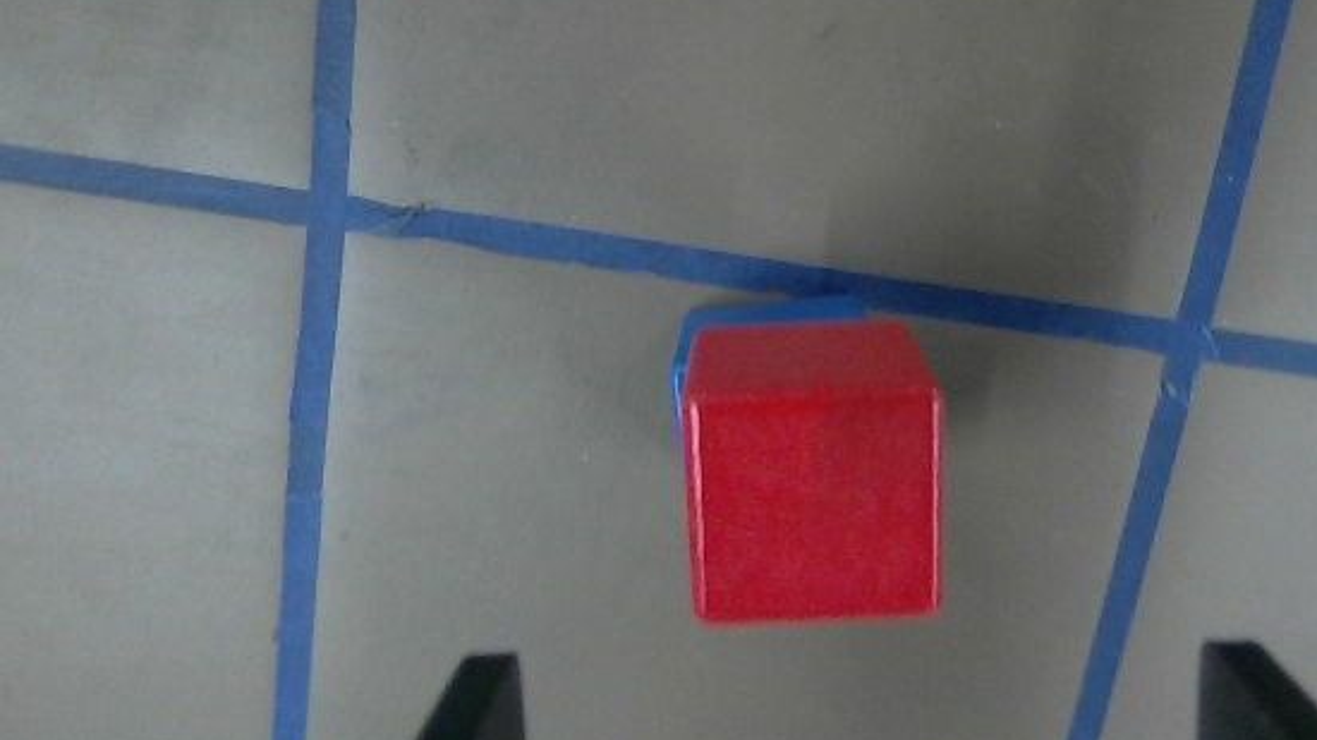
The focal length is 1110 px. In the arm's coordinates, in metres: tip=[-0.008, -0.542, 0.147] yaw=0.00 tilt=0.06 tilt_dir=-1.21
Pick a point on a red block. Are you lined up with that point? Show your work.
Red block: at (810, 422)
Where the gripper would land: (827, 528)
Offset right in the image ≈ -0.002 m
Offset up in the image ≈ 0.022 m
Image right, in the arm's axes = (cos(yaw), sin(yaw)) = (cos(0.00), sin(0.00)) = (1.000, 0.000)
Image up, in the arm's axes = (-sin(yaw), cos(yaw)) = (0.000, 1.000)
Move = offset right × image right + offset up × image up = -0.002 × (1.000, 0.000) + 0.022 × (0.000, 1.000) = (-0.002, 0.022) m
Target = tip + move = (-0.008, -0.542) + (-0.002, 0.022) = (-0.010, -0.520) m
Length of the move = √((-0.002)² + 0.022²) = 0.022 m
Lined up (within 0.02 m)? 0.022 ≥ 0.02, so no
